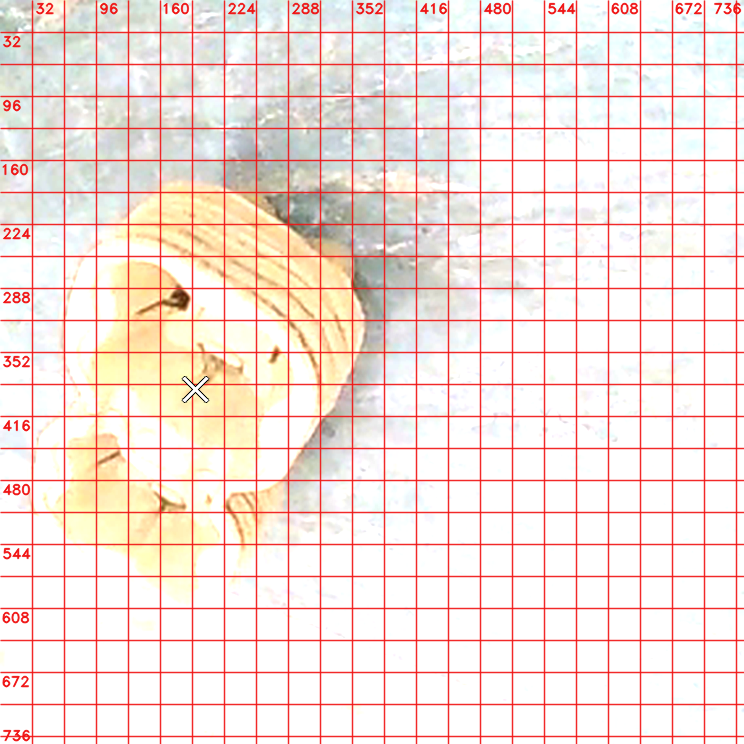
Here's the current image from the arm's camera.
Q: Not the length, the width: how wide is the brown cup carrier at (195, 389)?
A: about 10.7cm
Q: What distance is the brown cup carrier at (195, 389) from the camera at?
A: about 44.5cm
